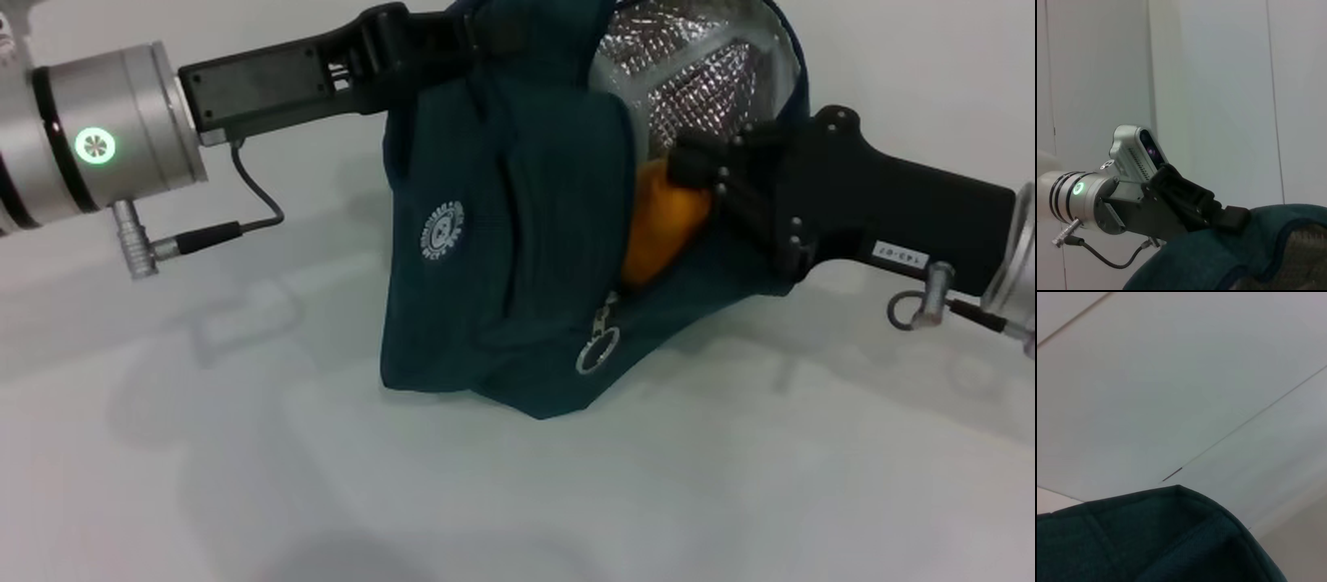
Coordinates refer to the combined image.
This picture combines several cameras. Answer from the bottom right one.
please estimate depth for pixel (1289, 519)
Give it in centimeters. 161.9 cm from the camera.
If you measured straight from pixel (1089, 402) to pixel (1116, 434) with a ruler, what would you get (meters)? My estimate is 0.080 m.
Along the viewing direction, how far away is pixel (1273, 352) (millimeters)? Around 513 mm.
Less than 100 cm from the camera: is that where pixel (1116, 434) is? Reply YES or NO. YES
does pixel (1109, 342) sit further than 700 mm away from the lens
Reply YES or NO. NO
